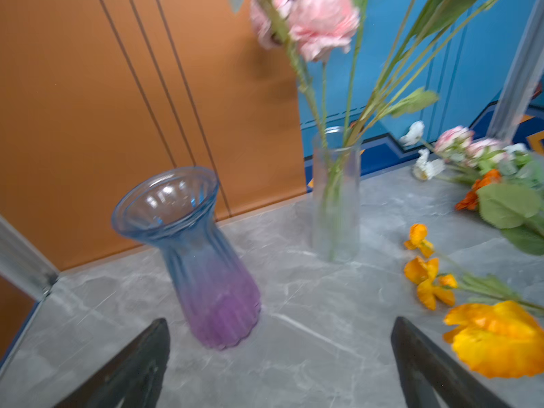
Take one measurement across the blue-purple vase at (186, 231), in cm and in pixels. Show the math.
True size ≈ 23.6 cm
Edge pixels: (147, 179), (256, 323)
Apparent size = √((256 - 147)² + (323 - 179)²) = 181 px
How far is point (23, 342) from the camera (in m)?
0.37
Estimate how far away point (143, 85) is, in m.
0.39
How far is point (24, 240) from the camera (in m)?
0.46
